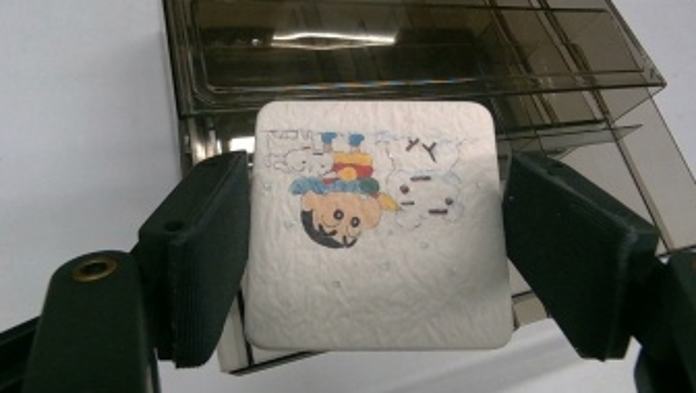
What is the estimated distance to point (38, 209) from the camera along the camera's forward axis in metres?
0.214

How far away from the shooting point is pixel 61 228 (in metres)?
0.214

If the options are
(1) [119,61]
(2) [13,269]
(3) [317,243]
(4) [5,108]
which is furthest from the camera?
(1) [119,61]

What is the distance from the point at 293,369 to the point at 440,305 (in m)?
0.146

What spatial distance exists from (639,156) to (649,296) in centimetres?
19.5

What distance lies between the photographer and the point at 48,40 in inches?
9.81

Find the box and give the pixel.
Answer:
(407,38)

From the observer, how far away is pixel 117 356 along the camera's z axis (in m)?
0.054

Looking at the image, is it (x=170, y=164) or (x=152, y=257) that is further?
(x=170, y=164)

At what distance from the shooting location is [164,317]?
0.073 meters

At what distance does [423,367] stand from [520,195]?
170mm

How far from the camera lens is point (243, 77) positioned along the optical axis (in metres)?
0.156

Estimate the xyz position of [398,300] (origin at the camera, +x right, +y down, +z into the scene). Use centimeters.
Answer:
(1.1, 2.2, 9.4)

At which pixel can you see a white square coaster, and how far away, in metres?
(375, 228), 0.098 metres

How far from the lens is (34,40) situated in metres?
0.246

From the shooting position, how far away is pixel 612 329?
74 millimetres

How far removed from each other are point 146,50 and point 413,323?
24.5 centimetres

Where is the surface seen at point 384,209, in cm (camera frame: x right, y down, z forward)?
(0.8, 0.3, 9.9)
